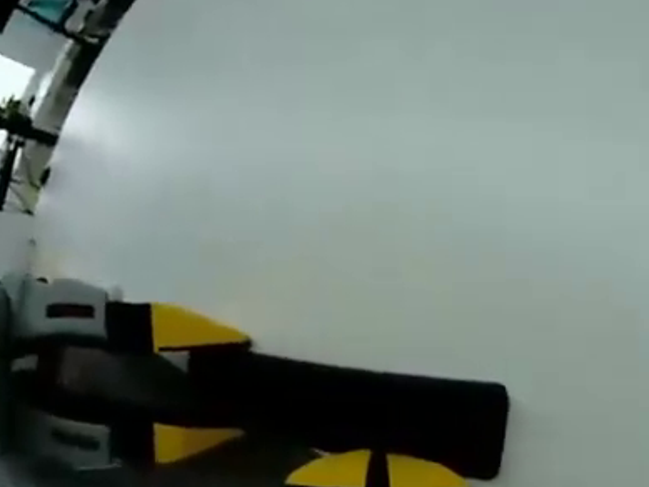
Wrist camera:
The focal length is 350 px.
depth margin the spot at pixel 421,17 over the spot at pixel 456,309 = 1.6 in
depth margin the spot at pixel 182,94 over the spot at pixel 437,237 = 5.7 in
depth margin the spot at pixel 282,79 over the spot at pixel 394,347 = 3.0 in
measured depth of the spot at pixel 523,416 = 4.2 in
the spot at pixel 421,17 to the spot at pixel 456,309 straight line = 6.6 in
